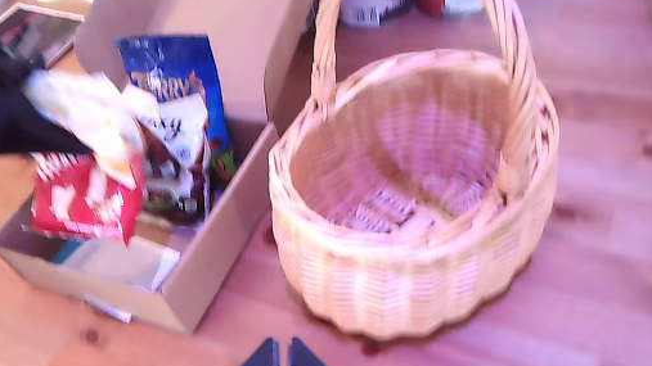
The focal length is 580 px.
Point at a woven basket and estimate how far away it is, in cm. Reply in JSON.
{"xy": [414, 167], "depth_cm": 52.9}
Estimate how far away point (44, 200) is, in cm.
48.0
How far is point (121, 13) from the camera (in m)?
0.629
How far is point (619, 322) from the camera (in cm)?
42.3
